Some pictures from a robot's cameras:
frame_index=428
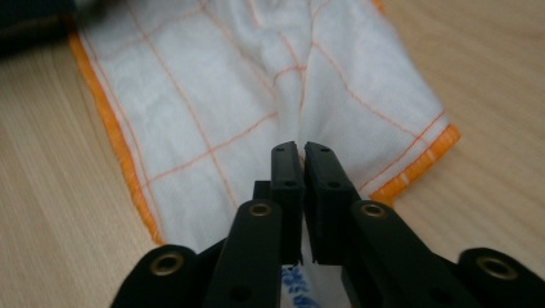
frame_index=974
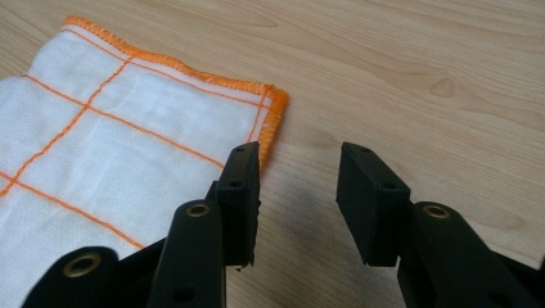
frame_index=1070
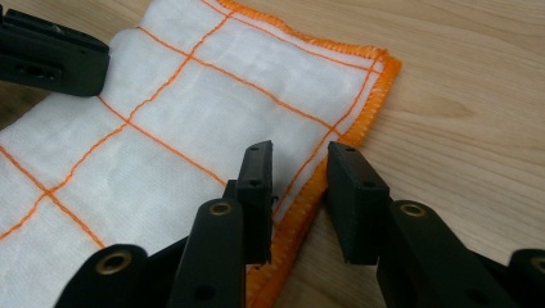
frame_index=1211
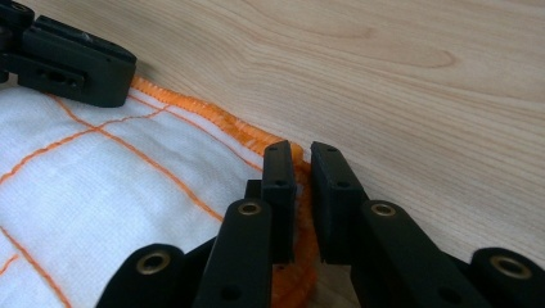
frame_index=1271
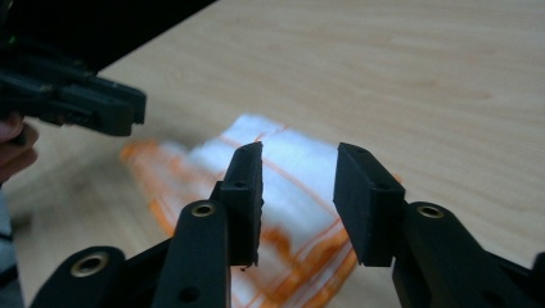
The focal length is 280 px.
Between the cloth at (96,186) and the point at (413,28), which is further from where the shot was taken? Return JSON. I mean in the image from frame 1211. {"answer": "point at (413,28)"}
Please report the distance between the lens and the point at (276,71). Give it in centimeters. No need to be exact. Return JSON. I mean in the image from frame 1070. {"answer_cm": 12}
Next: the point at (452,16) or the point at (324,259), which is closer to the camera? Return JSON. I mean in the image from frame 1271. {"answer": "point at (324,259)"}
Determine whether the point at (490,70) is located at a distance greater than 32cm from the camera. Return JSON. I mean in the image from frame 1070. {"answer": false}
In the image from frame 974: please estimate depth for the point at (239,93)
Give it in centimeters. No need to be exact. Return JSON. {"answer_cm": 16}
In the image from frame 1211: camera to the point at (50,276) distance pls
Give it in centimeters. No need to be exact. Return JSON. {"answer_cm": 8}
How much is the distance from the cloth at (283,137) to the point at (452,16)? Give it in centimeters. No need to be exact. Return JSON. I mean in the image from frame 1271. {"answer_cm": 25}
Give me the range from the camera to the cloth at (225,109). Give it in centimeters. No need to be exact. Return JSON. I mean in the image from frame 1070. {"answer_cm": 11}
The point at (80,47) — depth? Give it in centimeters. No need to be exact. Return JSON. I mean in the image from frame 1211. {"answer_cm": 11}
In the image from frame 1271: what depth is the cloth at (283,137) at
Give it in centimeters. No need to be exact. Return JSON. {"answer_cm": 24}
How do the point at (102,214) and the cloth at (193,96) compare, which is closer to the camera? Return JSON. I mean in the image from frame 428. {"answer": "point at (102,214)"}
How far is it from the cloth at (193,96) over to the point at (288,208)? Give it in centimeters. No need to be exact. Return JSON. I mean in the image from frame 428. {"answer_cm": 12}
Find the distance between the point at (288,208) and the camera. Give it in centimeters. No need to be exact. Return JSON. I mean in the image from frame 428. {"answer_cm": 8}
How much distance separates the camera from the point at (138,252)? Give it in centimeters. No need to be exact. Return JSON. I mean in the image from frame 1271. {"answer_cm": 21}
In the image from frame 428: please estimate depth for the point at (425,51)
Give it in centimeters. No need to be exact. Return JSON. {"answer_cm": 16}
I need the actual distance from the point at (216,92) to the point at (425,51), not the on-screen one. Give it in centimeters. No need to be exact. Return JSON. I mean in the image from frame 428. {"answer_cm": 13}
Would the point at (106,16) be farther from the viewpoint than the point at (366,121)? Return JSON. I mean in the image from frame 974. {"answer": true}
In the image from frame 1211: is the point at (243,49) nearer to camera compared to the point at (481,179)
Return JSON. {"answer": false}
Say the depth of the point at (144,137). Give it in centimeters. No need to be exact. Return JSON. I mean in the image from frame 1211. {"answer_cm": 10}
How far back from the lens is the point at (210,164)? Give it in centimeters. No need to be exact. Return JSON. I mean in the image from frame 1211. {"answer_cm": 10}
